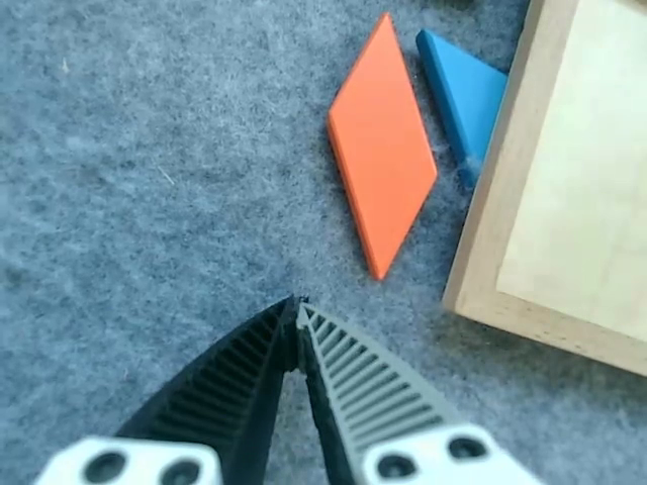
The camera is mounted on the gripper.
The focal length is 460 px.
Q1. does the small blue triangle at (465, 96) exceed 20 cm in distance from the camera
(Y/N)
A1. N

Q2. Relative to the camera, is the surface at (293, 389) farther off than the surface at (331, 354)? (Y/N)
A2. Y

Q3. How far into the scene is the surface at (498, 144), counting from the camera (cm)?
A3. 12.4

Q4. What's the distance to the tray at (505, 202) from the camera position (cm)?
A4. 12.2

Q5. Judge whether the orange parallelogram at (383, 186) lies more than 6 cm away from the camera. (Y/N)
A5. Y

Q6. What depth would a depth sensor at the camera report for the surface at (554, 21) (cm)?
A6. 12.5

